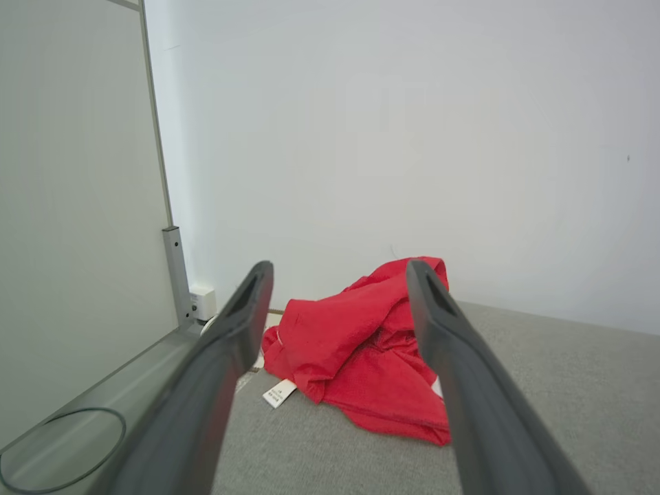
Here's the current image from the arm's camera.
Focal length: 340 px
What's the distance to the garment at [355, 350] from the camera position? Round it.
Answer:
About 36 cm.
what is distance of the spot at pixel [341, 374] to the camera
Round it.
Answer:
About 34 cm.
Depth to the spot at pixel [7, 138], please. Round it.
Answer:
About 54 cm.
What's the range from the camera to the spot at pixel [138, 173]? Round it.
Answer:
About 78 cm.
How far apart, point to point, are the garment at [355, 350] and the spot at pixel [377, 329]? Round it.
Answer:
About 3 cm.
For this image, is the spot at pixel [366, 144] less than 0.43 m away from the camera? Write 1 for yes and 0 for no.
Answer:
0
